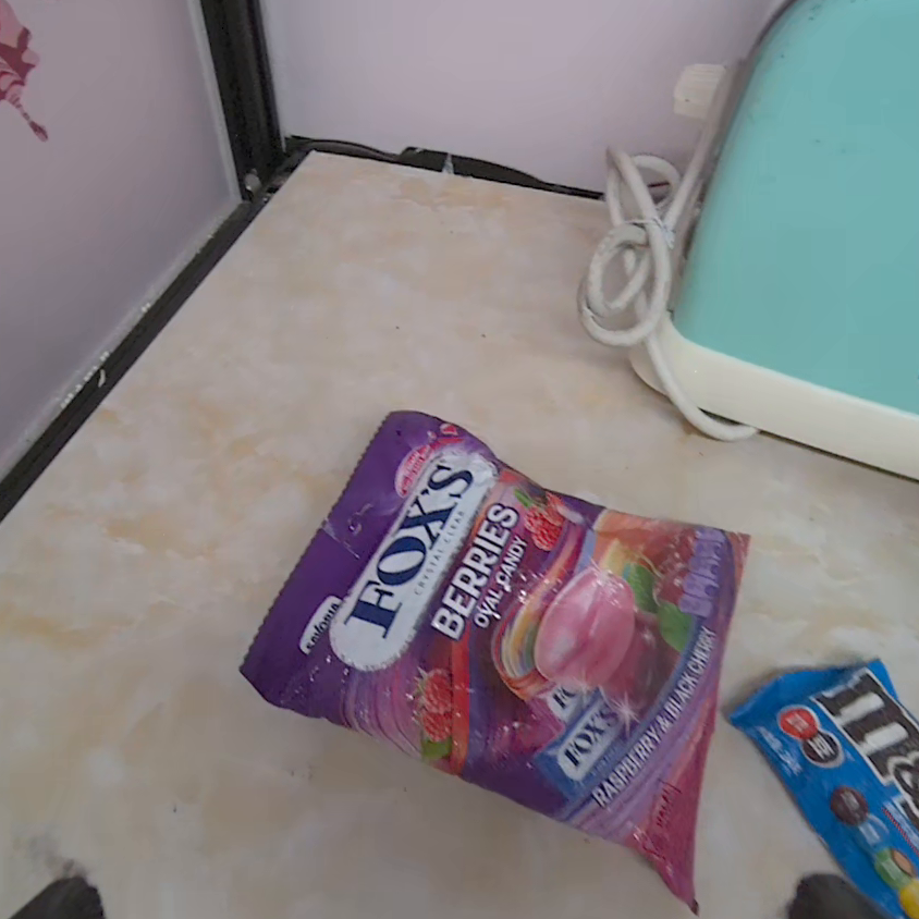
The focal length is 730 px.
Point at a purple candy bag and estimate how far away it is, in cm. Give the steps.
Position in the image: (490, 651)
Endpoints: (318, 529), (713, 720)
Size in the image = sqrt((713 - 318)**2 + (720 - 529)**2) = 439 px
Actual size ~ 15.3 cm
Distance = focal length * actual size / size in the image = 730 * 15.3 / 439 = 25.4 cm
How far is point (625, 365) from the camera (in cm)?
37.6
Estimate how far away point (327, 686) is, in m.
0.252
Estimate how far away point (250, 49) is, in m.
0.496
